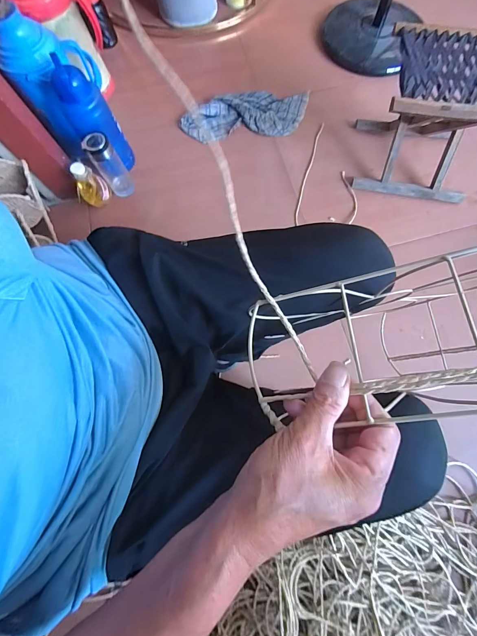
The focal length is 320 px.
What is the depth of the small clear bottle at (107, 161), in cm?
86.5
